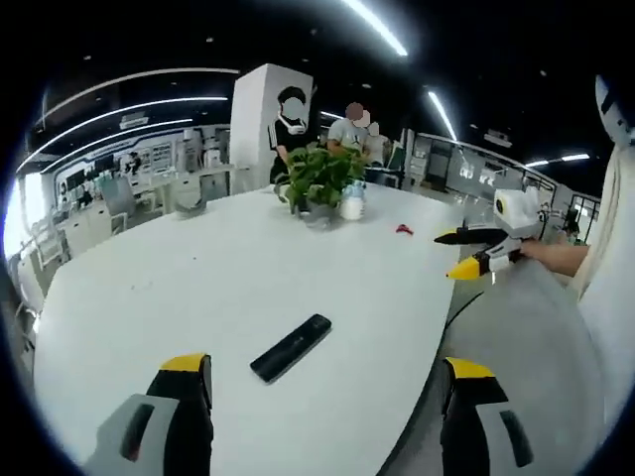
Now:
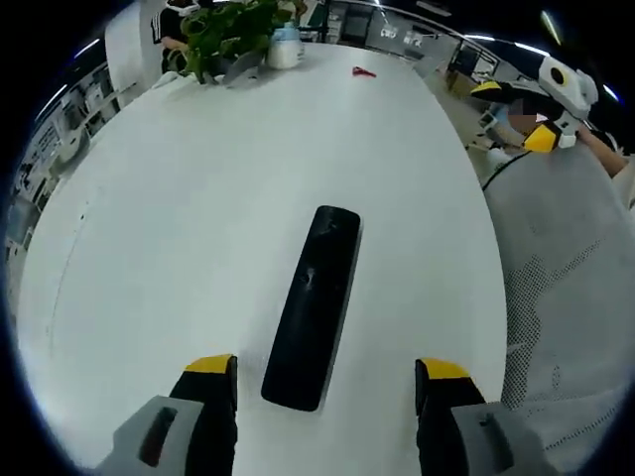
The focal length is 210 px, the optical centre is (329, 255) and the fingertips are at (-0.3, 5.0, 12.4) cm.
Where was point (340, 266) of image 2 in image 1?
[311, 339]
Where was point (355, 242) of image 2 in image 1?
[323, 332]
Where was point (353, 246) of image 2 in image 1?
[321, 334]
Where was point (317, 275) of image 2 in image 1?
[303, 340]
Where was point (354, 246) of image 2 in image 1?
[322, 334]
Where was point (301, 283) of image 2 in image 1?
[293, 340]
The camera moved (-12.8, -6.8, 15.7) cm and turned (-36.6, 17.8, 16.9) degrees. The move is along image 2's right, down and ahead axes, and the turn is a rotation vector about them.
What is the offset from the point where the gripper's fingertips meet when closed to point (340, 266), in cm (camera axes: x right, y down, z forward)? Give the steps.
Match in image 1: (311, 339)
Lens distortion: small
With the camera's turn undone = (311, 339) rotated by (36.6, -17.8, -16.9) degrees = (249, 213)
Parallax in x = 249 − 340 = -91 px
Pixels from centre = 249 − 329 = -80 px
Depth = (focal length × move right − pixels from centre × move ahead) ÷ parallax = (210 × (-12.8) − (-80) × 15.7) ÷ (-91) = (-2688 − (-1256)) ÷ (-91) = -1432 ÷ (-91) = 15.7 cm
Right of the camera = (x − centre x) × depth ÷ focal length = (340 − 329) × 15.7 ÷ 210 = 0.8 cm
Down from the camera = (y − centre y) × depth ÷ focal length = (266 − 255) × 15.7 ÷ 210 = 0.8 cm
Offset = (right, down, depth) − fingertips = (0.8, 0.8, 15.7) − (-0.3, 5.0, 12.4) = (1.1, -4.2, 3.3) cm
Between the fingers? no
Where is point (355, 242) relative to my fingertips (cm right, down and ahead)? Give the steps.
Match in image 1: (323, 332)
Lens distortion: small
With the camera's turn undone = (323, 332) rotated by (36.6, -17.8, -16.9) degrees = (258, 203)
Parallax in x = 258 − 355 = -97 px
Pixels from centre = 258 − 329 = -71 px
Depth = (focal length × move right − pixels from centre × move ahead) ÷ parallax = (210 × (-12.8) − (-71) × 15.7) ÷ (-97) = (-2688 − (-1114.7)) ÷ (-97) = -1573.3 ÷ (-97) = 16.2 cm
Right of the camera = (x − centre x) × depth ÷ focal length = (355 − 329) × 16.2 ÷ 210 = 2.0 cm
Down from the camera = (y − centre y) × depth ÷ focal length = (242 − 255) × 16.2 ÷ 210 = -1.0 cm
Offset = (right, down, depth) − fingertips = (2.0, -1.0, 16.2) − (-0.3, 5.0, 12.4) = (2.3, -6.0, 3.8) cm
Between the fingers? no
